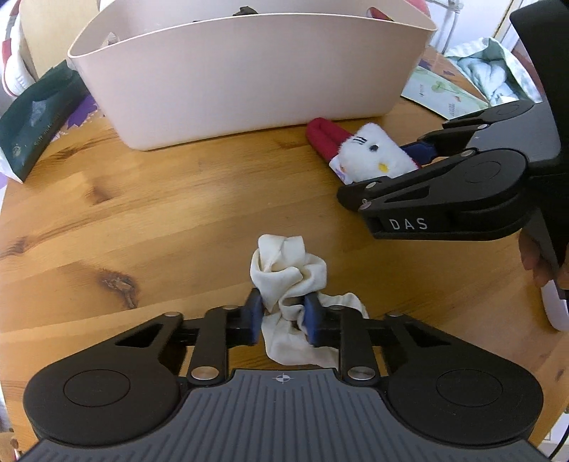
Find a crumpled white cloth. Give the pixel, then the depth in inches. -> [292, 284], 5.0 inches
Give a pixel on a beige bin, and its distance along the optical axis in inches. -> [248, 82], 6.3 inches
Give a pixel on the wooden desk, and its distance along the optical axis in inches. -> [142, 213], 7.6 inches
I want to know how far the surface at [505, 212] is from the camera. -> 2.6 inches
